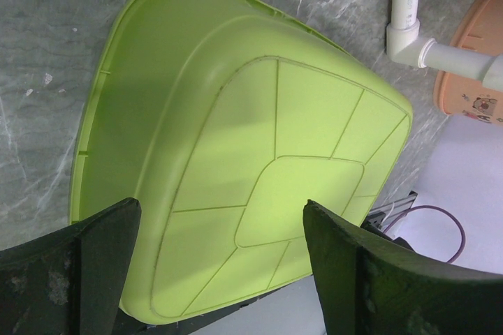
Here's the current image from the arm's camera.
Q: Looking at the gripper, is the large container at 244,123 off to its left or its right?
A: Right.
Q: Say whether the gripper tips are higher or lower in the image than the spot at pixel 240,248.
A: Higher.
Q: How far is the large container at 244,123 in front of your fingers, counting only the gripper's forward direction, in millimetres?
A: ~55 mm.
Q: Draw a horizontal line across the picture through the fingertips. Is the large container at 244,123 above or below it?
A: Above.
